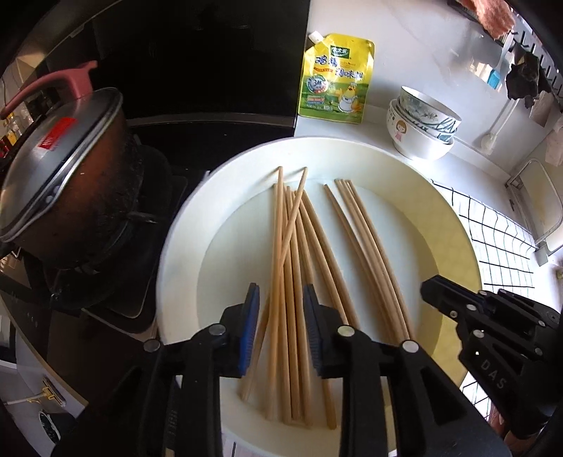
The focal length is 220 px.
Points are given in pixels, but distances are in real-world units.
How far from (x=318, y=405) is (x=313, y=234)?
161mm

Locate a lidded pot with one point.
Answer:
(67, 183)

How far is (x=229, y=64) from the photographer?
24.9 cm

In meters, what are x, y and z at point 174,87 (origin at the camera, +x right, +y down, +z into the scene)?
(-0.190, -0.263, 0.281)

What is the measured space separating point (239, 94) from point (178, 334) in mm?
351

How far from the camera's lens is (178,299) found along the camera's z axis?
0.142 meters

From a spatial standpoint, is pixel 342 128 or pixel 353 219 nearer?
pixel 353 219

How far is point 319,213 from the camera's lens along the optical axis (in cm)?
22.6

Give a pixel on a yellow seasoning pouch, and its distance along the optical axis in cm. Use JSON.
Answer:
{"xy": [336, 79], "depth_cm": 29.9}

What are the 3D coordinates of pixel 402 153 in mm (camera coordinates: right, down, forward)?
(223, -152, 332)

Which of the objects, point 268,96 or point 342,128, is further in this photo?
point 342,128

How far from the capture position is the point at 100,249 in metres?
0.150

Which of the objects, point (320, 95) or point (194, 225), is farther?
point (320, 95)

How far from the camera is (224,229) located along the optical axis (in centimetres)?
20.9

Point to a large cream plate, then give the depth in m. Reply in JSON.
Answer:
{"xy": [454, 225], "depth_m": 0.177}

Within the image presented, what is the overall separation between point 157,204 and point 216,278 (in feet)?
0.329

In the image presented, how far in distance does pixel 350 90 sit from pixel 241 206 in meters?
0.297

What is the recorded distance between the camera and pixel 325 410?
13.6 centimetres

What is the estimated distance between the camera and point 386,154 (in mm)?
202

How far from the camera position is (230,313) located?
0.092 m
